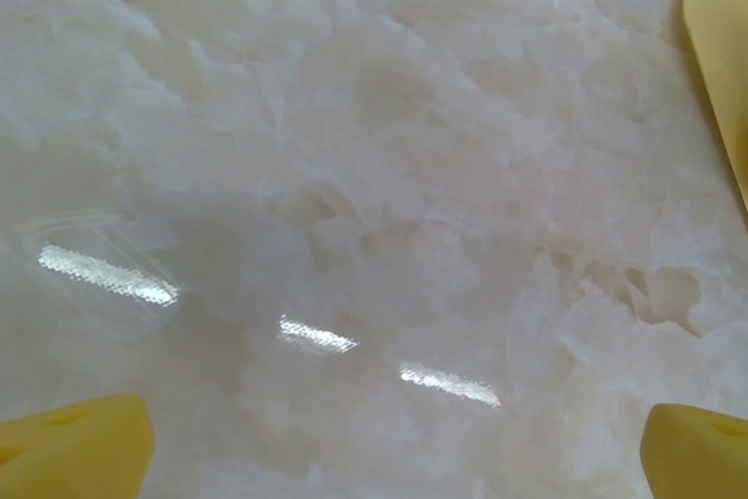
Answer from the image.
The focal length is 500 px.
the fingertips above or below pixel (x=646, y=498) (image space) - Above.
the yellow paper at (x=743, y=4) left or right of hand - Right.
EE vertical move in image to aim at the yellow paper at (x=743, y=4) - Up.
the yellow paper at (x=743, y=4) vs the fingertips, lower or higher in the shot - Higher.
